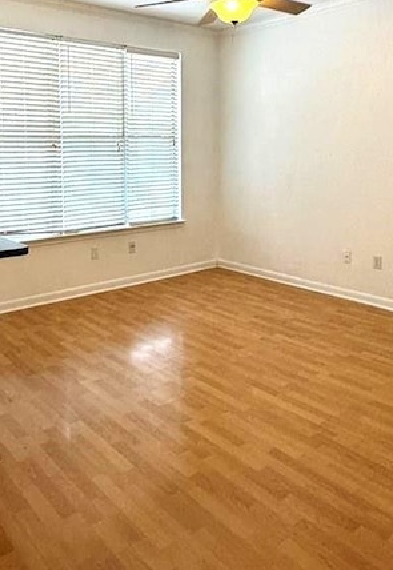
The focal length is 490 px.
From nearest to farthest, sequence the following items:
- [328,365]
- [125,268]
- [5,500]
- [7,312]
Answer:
[5,500] → [328,365] → [7,312] → [125,268]

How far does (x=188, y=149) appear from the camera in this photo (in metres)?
5.09

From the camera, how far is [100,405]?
2.68m

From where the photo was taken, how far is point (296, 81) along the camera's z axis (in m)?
4.54

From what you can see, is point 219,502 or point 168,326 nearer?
point 219,502

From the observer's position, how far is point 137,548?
1.82 meters

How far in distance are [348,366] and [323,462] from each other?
3.44 feet

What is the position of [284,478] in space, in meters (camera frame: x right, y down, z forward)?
(0.33, 0.74, 2.23)

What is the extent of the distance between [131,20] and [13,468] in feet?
12.6

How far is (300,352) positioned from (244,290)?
1393 millimetres

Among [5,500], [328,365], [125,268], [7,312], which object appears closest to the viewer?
[5,500]

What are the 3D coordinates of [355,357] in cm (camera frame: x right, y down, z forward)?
(97, 41, 343)

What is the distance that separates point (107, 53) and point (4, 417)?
3226 mm

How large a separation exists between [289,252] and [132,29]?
2649 millimetres

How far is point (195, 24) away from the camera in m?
4.66

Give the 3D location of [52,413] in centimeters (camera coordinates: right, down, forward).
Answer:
(-74, 62, 258)

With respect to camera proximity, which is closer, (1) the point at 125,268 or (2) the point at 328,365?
(2) the point at 328,365

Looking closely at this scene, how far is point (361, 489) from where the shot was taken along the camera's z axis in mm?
2207

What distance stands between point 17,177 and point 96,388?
6.49 ft

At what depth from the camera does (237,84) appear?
502 cm

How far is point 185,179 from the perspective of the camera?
16.8 ft

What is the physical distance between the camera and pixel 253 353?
341 cm

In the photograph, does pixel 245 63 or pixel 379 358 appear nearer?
pixel 379 358
